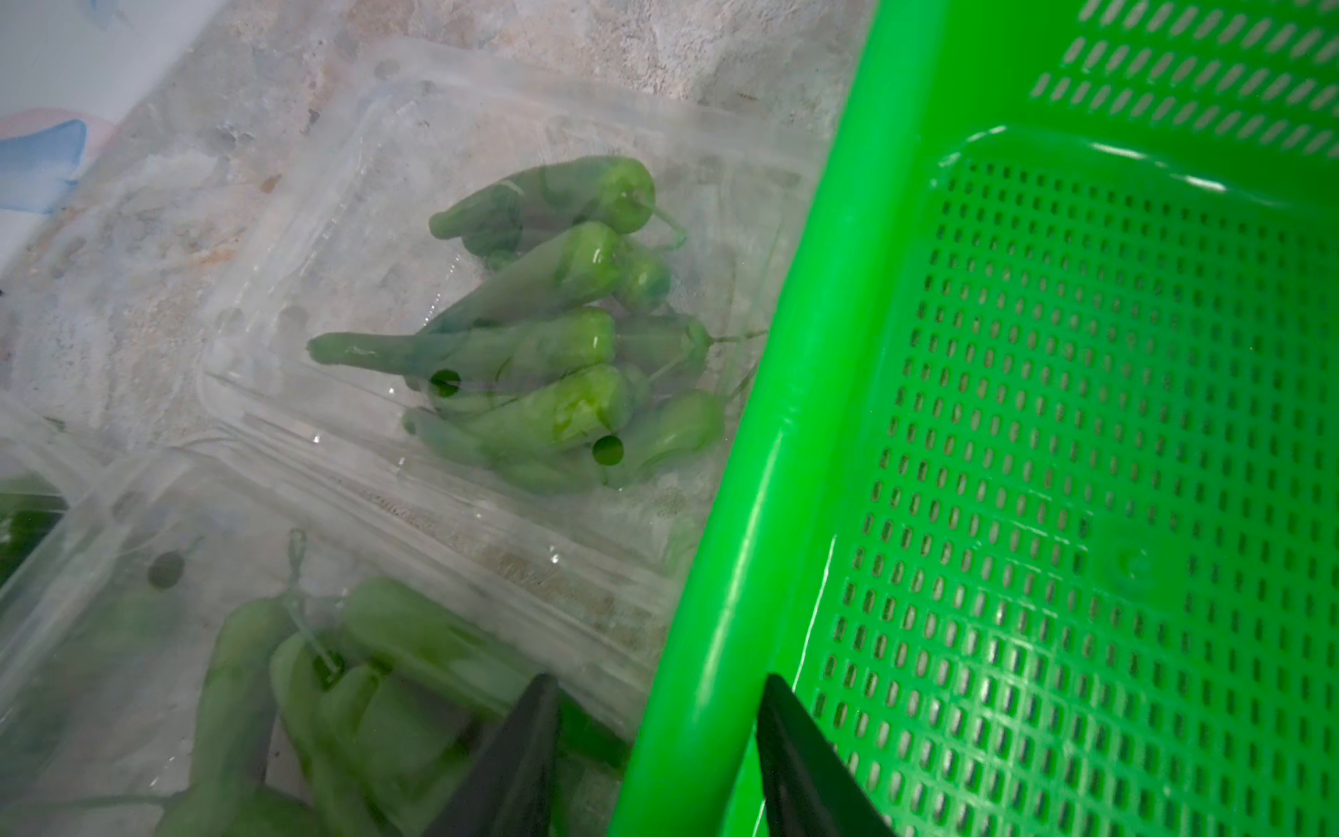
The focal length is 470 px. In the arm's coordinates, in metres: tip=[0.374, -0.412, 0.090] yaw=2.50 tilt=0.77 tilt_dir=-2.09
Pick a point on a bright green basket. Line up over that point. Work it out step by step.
Bright green basket: at (731, 579)
Going straight down, the gripper lands at: (659, 691)
Error right in the picture ≈ 0.015 m
Error up in the picture ≈ 0.020 m
Picture right, in the arm's axes = (cos(yaw), sin(yaw)) = (cos(2.50), sin(2.50)) = (-0.801, 0.598)
Picture up, in the arm's axes = (-sin(yaw), cos(yaw)) = (-0.598, -0.801)
Move = error right × picture right + error up × picture up = 0.015 × (-0.801, 0.598) + 0.020 × (-0.598, -0.801) = (-0.024, -0.007) m
Goal = tip + move = (0.374, -0.412) + (-0.024, -0.007) = (0.350, -0.419) m
Length of the move = √((-0.024)² + (-0.007)²) = 0.025 m
Lined up before moving (within 0.02 m)? 0.025 ≥ 0.02, so no
